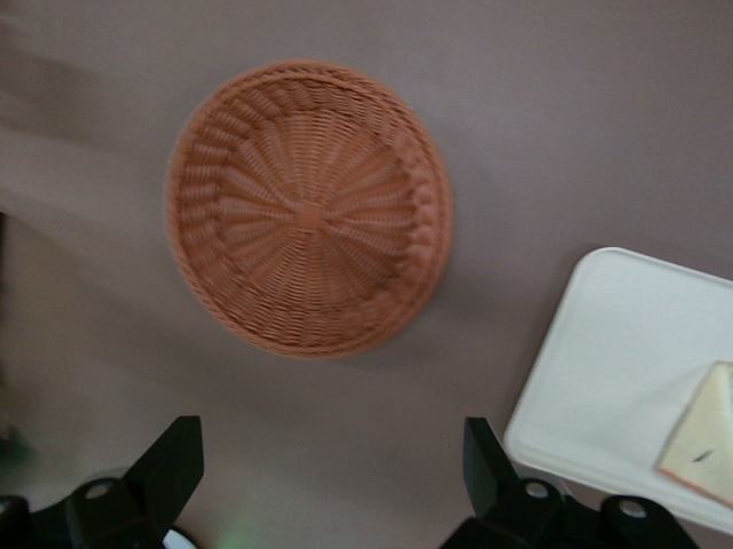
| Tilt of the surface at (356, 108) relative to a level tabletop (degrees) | 64 deg |
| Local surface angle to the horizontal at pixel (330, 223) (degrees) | 4 deg |
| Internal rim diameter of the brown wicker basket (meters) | 0.274 m |
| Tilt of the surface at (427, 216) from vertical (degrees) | 31 deg |
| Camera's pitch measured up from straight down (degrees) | 16 deg |
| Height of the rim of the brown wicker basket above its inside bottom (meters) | 0.042 m |
